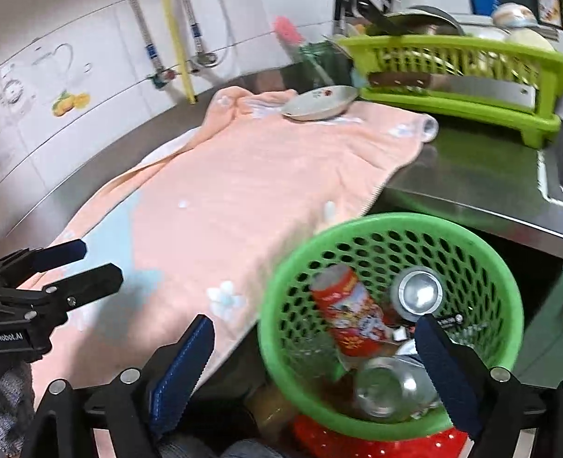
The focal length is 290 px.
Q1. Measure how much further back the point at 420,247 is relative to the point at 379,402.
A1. 14.3 centimeters

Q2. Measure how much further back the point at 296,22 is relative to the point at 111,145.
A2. 9.7 centimeters

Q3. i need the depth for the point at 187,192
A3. 49.0 centimeters

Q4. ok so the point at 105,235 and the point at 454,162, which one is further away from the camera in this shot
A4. The point at 105,235

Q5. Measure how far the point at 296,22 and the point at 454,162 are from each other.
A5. 64.8 centimeters

